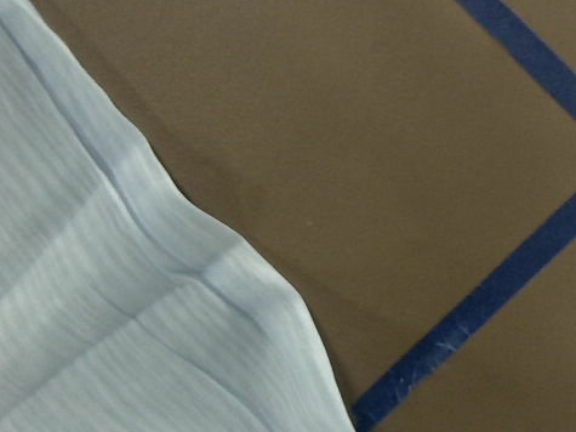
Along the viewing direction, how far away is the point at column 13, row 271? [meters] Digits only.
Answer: 0.193
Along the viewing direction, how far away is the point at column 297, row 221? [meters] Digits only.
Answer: 0.182
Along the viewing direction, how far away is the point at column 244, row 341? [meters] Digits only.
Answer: 0.182
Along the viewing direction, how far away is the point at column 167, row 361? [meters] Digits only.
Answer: 0.186
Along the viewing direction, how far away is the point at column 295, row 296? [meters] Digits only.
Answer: 0.178
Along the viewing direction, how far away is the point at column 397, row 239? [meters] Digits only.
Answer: 0.177
